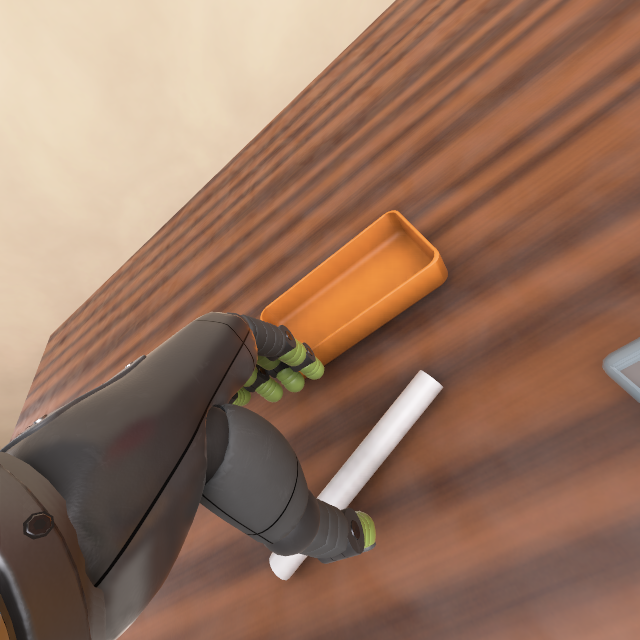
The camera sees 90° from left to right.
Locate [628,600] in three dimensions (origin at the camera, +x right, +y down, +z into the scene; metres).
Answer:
(0.129, 0.117, 0.134)

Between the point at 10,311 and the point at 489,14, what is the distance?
5.409ft

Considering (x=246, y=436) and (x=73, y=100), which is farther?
(x=73, y=100)

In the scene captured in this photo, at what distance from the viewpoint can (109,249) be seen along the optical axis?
1170 millimetres

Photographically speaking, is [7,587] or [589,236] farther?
[589,236]

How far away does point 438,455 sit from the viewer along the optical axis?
19.8 centimetres

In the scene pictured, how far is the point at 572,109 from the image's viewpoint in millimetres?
261

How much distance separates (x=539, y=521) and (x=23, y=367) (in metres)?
1.889

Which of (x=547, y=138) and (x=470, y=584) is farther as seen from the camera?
(x=547, y=138)

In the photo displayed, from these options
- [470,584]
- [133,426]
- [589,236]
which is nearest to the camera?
[133,426]

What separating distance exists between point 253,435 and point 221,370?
24mm

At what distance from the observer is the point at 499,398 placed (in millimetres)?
194

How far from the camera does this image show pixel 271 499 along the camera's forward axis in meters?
0.096

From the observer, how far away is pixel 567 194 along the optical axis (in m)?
0.230

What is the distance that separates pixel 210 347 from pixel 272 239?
0.344 meters

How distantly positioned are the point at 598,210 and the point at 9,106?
1279 mm

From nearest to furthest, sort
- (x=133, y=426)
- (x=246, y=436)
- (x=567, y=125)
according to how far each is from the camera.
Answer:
(x=133, y=426)
(x=246, y=436)
(x=567, y=125)

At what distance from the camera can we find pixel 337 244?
0.349m

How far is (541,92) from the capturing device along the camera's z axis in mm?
287

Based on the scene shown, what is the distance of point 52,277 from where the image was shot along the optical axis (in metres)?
1.178

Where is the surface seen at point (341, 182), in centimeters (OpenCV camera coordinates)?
(2.7, -17.2, 40.1)

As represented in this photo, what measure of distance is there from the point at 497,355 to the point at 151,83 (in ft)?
3.710

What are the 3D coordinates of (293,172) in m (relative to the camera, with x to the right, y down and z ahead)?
(-0.040, -0.225, 0.488)
